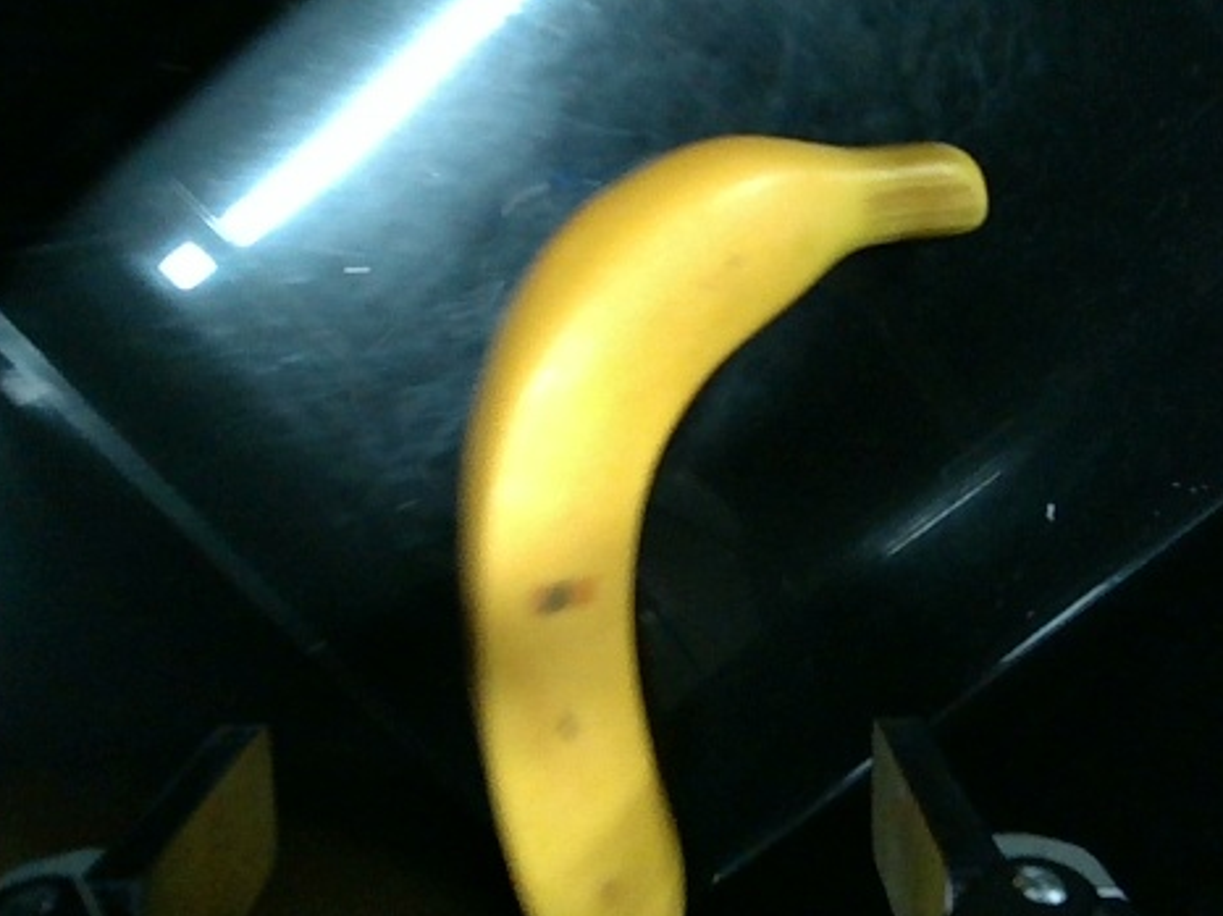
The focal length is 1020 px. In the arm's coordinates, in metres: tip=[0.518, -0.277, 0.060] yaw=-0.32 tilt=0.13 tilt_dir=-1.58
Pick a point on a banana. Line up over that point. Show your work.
Banana: at (583, 562)
Spot straight below the gripper: (582, 663)
Gap right in the picture ≈ 0.001 m
Gap up in the picture ≈ 0.020 m
Picture right, in the arm's axes = (cos(yaw), sin(yaw)) = (cos(-0.32), sin(-0.32)) = (0.949, -0.315)
Picture up, in the arm's axes = (-sin(yaw), cos(yaw)) = (0.315, 0.949)
Move = gap right * picture right + gap up * picture up = 0.001 * (0.949, -0.315) + 0.020 * (0.315, 0.949) = (0.007, 0.019) m
Target = tip + move = (0.518, -0.277) + (0.007, 0.019) = (0.525, -0.258) m
Distance to move = sqrt(0.007^2 + 0.019^2) = 0.02025 m
Lined up before the move (within 0.02 m)? 0.02025 >= 0.02, so no
